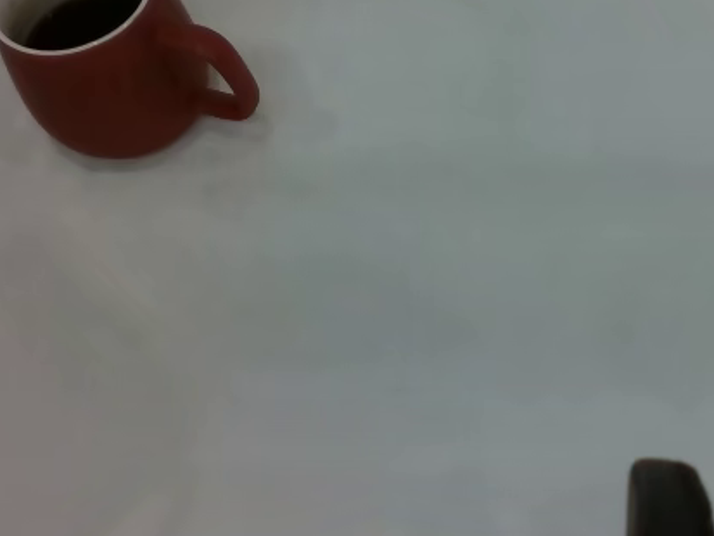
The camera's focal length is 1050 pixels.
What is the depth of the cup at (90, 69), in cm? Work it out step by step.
Actual span: about 9.5 cm
Edge pixels: (31, 114), (180, 2)
Span in the image = sqrt((180 - 31)^2 + (114 - 2)^2) = 186 px
Depth = focal length * actual span / span in the image = 1050 * 9.5 / 186 = 53.6 cm
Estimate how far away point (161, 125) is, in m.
0.556
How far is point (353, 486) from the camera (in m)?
0.479
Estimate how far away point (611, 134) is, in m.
0.574
